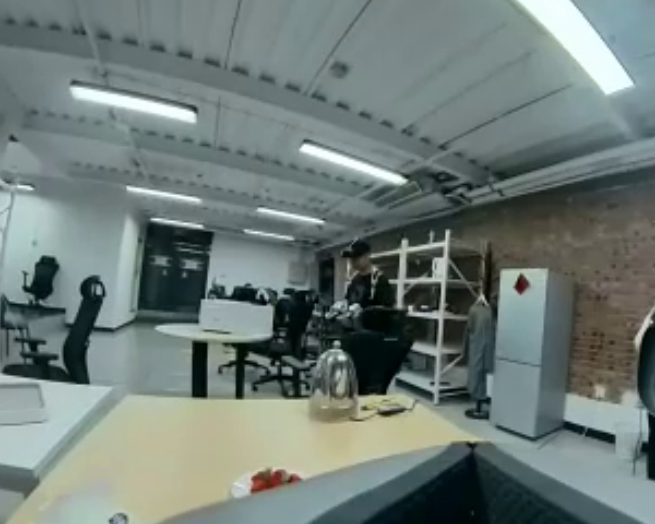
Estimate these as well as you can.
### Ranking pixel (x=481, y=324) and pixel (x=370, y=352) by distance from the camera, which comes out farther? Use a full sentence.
Of pixel (x=481, y=324) and pixel (x=370, y=352), the camera is farther from pixel (x=481, y=324).

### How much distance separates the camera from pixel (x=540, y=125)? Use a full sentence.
The distance between the lens and pixel (x=540, y=125) is 245 centimeters.

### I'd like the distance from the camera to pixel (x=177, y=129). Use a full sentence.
From the viewpoint of this photo, pixel (x=177, y=129) is 409 centimeters away.

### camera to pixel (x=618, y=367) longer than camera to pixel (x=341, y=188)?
no

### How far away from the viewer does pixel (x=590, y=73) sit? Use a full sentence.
The camera sees pixel (x=590, y=73) at a depth of 128 centimeters.

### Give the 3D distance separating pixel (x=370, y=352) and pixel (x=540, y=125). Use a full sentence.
The distance separating pixel (x=370, y=352) and pixel (x=540, y=125) is roughly 253 centimeters.

